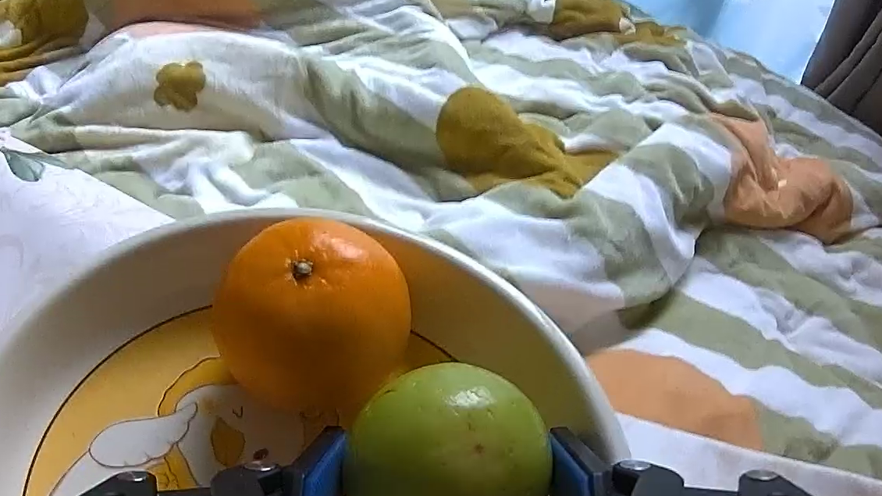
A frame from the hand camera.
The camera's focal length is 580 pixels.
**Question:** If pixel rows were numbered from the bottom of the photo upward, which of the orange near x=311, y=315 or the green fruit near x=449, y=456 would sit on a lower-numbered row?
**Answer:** the green fruit

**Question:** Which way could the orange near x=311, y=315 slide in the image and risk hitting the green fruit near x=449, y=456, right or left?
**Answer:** right

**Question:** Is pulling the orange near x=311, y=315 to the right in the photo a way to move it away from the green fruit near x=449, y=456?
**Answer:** no

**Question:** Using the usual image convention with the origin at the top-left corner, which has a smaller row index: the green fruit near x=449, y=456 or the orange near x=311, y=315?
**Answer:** the orange

